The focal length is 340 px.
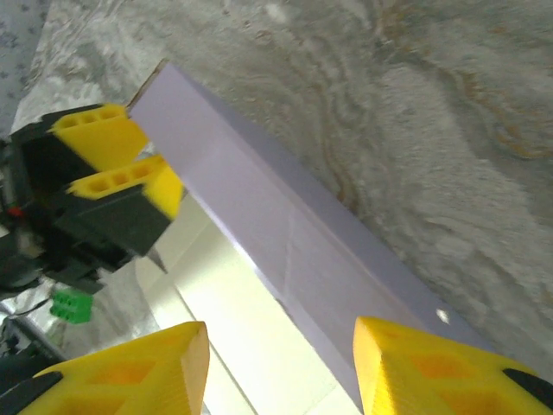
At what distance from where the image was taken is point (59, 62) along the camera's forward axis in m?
0.505

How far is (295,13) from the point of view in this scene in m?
0.324

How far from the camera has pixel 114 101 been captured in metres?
0.433

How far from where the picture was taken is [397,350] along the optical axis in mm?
71

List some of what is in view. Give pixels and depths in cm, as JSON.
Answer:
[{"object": "lavender wall", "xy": [285, 233], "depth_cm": 14.9}]

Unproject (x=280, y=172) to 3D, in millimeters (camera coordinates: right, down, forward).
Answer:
(1, -17, 159)

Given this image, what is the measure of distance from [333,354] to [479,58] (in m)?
0.239

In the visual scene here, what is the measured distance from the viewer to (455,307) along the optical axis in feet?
0.770

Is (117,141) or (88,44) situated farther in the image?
(88,44)

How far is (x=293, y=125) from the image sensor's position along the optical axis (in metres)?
0.311

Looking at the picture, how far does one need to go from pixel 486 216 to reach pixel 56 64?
0.598 metres

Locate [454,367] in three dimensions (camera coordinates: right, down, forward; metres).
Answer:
(0.037, 0.033, 0.069)

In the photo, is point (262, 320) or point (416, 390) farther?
point (262, 320)

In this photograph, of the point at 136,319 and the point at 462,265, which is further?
the point at 136,319

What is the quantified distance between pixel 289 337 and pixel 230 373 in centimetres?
7.1

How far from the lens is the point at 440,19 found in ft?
0.862

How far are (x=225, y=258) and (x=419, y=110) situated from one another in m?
0.215

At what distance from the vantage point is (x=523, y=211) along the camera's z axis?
8.81 inches
